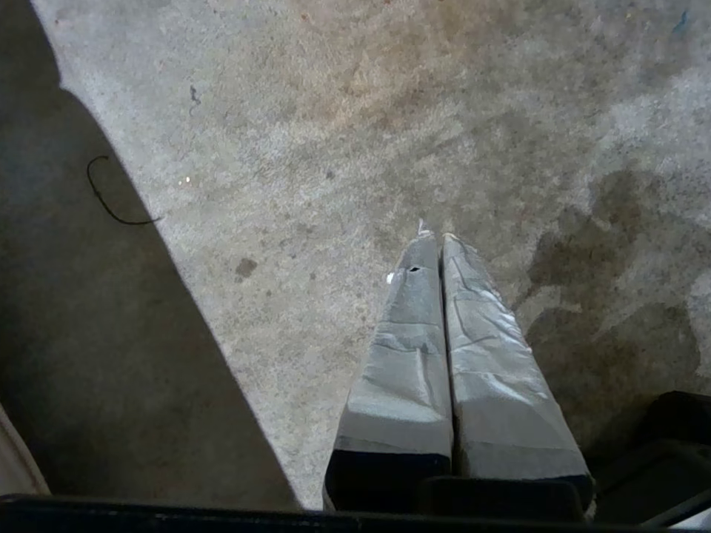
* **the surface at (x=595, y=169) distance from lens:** 20 in.
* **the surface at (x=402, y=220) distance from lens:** 21 in.
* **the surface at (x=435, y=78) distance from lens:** 20 in.
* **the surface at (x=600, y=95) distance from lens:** 20 in.
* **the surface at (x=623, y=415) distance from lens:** 21 in.
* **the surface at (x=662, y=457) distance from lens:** 13 in.
